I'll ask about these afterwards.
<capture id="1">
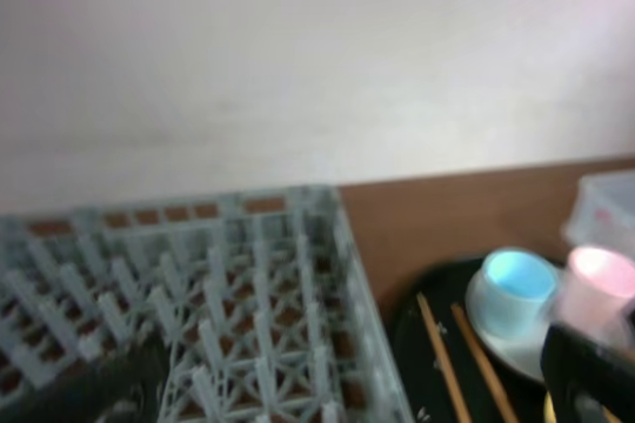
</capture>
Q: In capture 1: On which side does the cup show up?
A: right
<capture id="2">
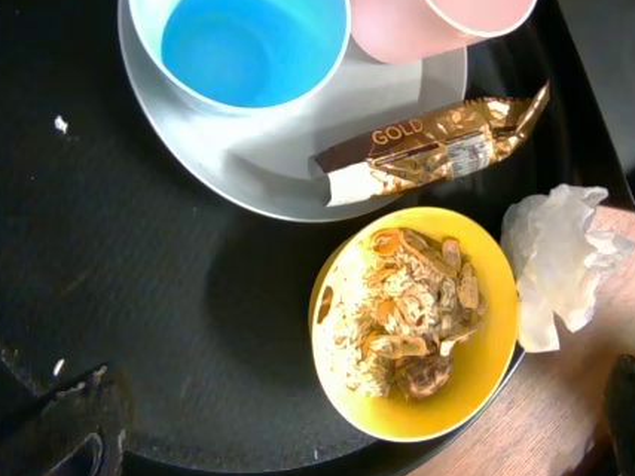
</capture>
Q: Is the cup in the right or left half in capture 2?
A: right
